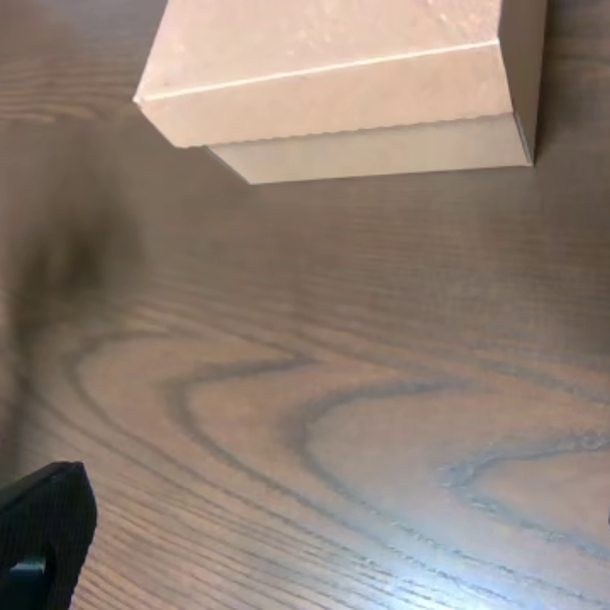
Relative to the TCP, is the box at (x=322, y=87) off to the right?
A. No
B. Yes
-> A. No
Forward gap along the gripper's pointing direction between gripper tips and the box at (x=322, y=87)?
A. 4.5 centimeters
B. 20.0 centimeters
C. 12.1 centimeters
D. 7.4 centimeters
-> B. 20.0 centimeters
